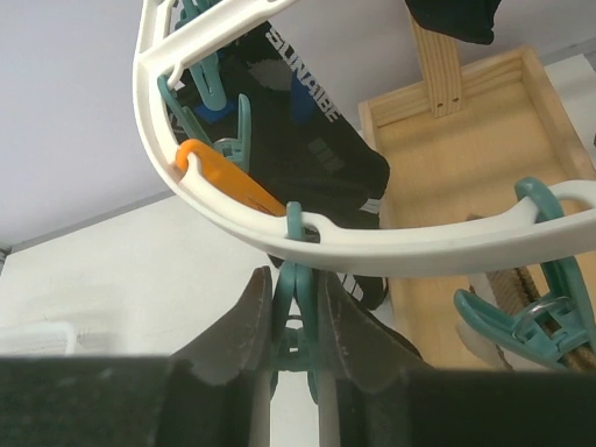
Between the surface at (409,254) and the surface at (394,25), the distance is 0.579 m.
In this photo, of the surface at (164,347) and the surface at (264,330), the more distant one is the surface at (164,347).
The surface at (394,307) is farther from the camera than the surface at (409,254) by 0.403 m.
The photo places the surface at (394,25) at a depth of 0.612 m.
From the lens, the surface at (420,290) is about 0.545 m away.
From the surface at (420,290) to the surface at (398,5) it is 0.367 m.
